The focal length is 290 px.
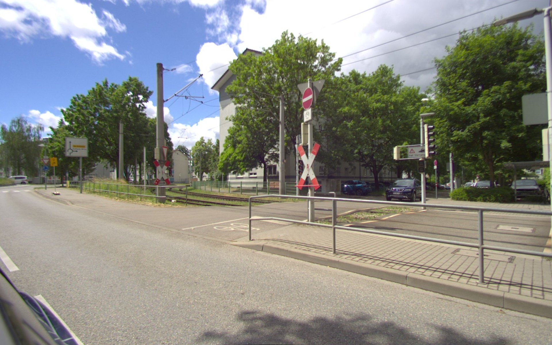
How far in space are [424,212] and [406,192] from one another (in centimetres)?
723

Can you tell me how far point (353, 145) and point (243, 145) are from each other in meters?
9.27

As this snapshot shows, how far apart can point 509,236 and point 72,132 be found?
4652cm

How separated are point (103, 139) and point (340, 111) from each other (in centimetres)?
3160

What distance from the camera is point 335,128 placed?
23607 mm

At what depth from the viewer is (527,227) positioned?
7.59m

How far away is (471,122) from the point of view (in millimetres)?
17339

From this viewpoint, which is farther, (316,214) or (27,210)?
(27,210)

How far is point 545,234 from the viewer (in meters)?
6.82

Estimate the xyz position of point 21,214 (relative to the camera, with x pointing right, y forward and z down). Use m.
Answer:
(-10.21, 11.72, 1.73)

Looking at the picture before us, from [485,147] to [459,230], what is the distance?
583 inches

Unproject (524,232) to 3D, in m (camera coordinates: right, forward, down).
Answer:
(6.19, 7.02, 1.46)

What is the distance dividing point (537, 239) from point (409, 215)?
153 inches

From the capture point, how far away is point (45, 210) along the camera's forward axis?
13.3 m

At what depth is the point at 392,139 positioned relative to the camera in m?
34.4

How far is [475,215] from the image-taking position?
10.6m

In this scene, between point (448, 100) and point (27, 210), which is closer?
point (27, 210)

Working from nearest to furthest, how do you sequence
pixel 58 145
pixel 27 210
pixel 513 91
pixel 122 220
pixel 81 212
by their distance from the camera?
pixel 122 220
pixel 81 212
pixel 27 210
pixel 513 91
pixel 58 145

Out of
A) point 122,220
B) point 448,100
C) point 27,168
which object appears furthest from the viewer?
point 27,168

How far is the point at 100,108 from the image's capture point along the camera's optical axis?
3502 centimetres

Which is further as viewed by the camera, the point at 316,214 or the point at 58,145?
the point at 58,145

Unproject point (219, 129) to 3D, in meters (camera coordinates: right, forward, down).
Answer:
(-7.57, 41.70, -5.95)

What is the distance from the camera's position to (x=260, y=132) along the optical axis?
1131 inches
